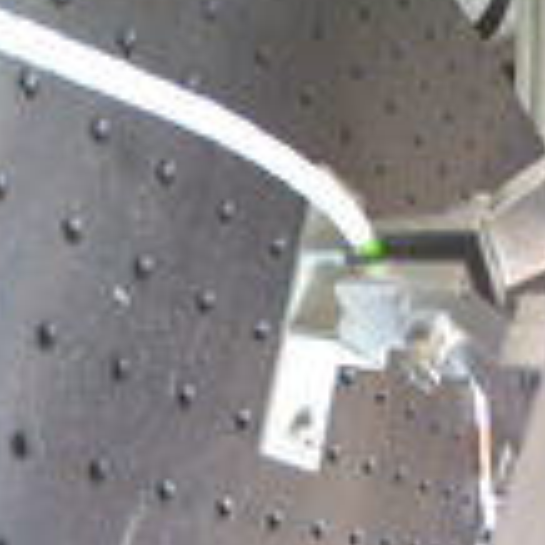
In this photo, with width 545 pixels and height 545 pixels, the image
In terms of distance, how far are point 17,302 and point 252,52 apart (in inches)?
4.06

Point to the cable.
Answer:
(162,107)

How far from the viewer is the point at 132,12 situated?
0.494 feet

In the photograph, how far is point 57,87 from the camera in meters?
0.135

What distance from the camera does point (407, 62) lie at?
24.2 cm

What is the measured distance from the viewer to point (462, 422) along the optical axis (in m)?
0.268

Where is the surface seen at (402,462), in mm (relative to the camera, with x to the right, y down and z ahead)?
(61, 66, 233)

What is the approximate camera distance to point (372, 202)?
0.221 metres

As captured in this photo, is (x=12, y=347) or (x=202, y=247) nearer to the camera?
(x=12, y=347)

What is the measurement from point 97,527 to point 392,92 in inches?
7.24

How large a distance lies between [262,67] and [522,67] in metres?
0.366

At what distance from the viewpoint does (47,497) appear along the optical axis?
0.131m

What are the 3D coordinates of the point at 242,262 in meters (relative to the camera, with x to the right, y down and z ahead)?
(-0.010, -0.003, 0.176)

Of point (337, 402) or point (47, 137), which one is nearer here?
point (47, 137)

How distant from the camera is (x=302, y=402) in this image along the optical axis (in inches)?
7.45

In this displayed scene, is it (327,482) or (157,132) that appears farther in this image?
(327,482)

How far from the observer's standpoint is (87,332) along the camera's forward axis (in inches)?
5.54

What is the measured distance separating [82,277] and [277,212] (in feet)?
0.242
